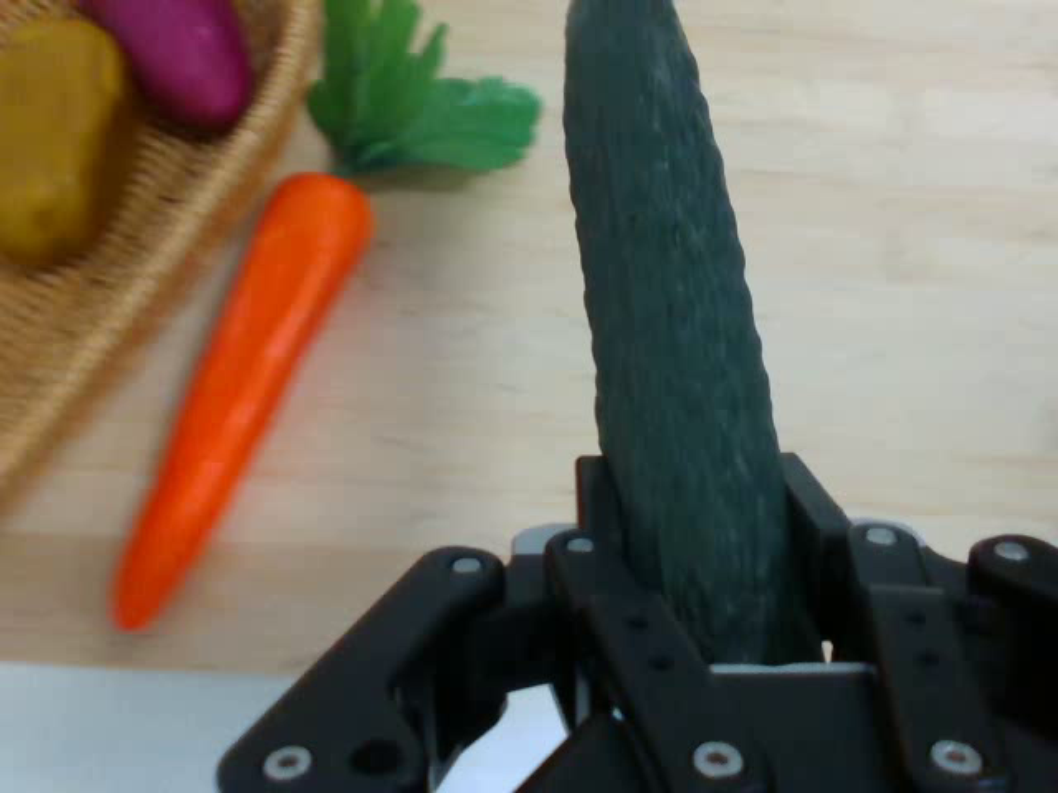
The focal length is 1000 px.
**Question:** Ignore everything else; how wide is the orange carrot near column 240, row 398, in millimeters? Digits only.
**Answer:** 32

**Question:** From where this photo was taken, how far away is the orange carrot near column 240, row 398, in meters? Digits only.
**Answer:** 0.355

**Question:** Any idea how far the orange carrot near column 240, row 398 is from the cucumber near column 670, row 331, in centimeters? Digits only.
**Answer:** 22.2

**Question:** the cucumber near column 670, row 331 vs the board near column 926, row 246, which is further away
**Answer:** board

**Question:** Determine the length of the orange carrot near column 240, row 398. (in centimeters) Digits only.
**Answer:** 17.6

